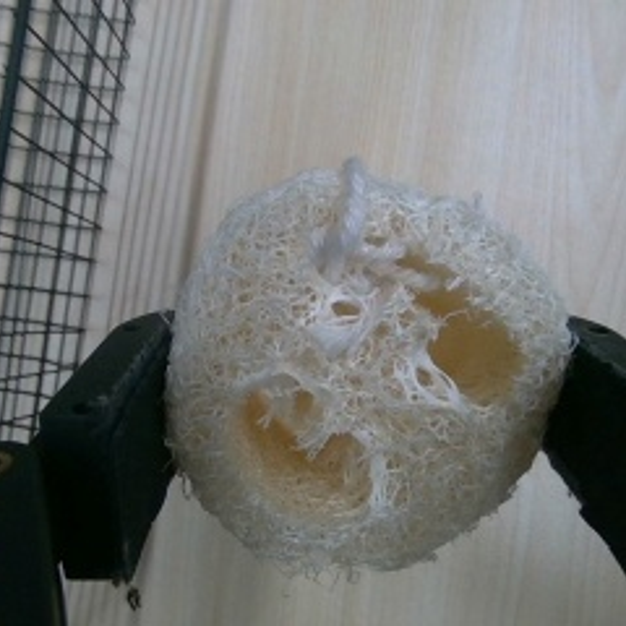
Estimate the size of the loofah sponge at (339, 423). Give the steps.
Actual size ≈ 5.6 cm
Edges: (285, 565), (426, 197)
Apparent size = √((426 - 285)² + (565 - 197)²) = 394 px
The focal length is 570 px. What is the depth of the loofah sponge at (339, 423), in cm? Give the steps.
Distance from the camera = focal length × actual size / apparent size = 570 × 5.6 / 394 = 8.1 cm
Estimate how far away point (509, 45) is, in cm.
21.5
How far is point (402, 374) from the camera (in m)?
0.078
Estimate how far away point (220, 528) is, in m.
0.213
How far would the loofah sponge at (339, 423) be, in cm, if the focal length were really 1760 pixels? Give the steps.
Distance from the camera = focal length × actual size / apparent size = 1760 × 5.6 / 394 = 25.0 cm
